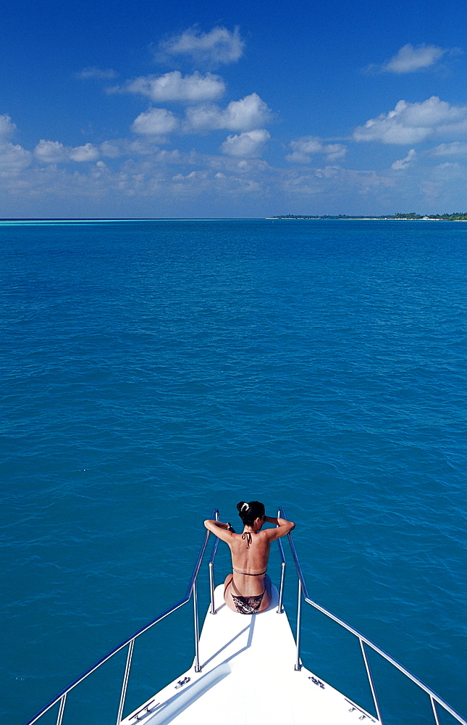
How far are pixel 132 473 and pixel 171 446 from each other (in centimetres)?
181

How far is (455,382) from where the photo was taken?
21750mm

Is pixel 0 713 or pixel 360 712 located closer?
pixel 360 712

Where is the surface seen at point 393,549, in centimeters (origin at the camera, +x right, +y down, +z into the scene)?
(380, 443, 1153)

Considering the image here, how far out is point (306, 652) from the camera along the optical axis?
8.92 m

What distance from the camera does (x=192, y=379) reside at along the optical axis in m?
21.9

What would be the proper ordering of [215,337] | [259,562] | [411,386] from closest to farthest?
[259,562], [411,386], [215,337]

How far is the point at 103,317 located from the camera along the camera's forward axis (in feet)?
111

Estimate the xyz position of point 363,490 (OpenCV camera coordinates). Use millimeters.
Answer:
(3670, 3598, 13664)

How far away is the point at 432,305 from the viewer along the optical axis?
39312mm

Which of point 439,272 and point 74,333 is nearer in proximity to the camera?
point 74,333

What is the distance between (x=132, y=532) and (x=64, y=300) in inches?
1232

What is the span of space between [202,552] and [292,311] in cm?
3018

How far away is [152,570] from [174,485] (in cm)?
322

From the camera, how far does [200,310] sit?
3725cm

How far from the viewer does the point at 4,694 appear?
8086 mm

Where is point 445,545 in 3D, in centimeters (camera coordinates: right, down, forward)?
(509, 439, 1165)

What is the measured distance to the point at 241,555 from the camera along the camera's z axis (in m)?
6.95

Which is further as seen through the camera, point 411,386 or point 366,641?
point 411,386

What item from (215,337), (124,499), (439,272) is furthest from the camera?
(439,272)

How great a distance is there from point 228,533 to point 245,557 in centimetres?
42

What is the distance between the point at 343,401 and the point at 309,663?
11794 mm

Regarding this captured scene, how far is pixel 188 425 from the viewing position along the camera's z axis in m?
17.3
